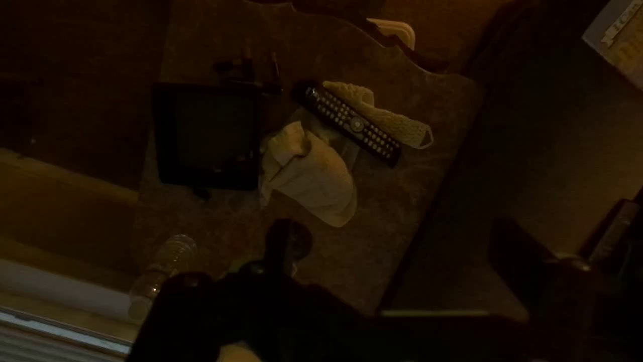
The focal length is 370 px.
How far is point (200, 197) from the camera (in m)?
0.705
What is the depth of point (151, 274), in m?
0.622
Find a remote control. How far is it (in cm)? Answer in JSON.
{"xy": [318, 99], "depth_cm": 57.9}
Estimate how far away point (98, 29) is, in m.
1.163
